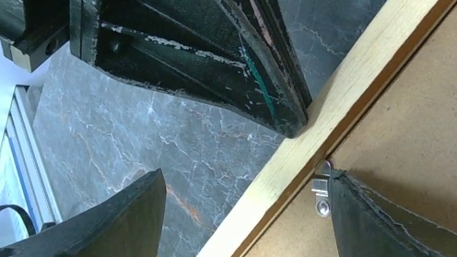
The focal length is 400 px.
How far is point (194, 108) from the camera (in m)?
0.238
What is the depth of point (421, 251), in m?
0.075
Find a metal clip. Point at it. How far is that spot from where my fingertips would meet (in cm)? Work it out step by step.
Where the fingertips would meet: at (246, 179), depth ≈ 15.0 cm
Metal clip: at (322, 178), depth ≈ 15.7 cm
Forward = object depth - fingertip depth = 15.7 - 15.0 = 0.7 cm
Right of the fingertips ≈ 3.0 cm
Down from the fingertips ≈ 0.1 cm
Distance = √(forward² + right² + down²) = √(0.7² + 3.0² + 0.1²) = 3.1 cm
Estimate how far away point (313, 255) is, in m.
0.162
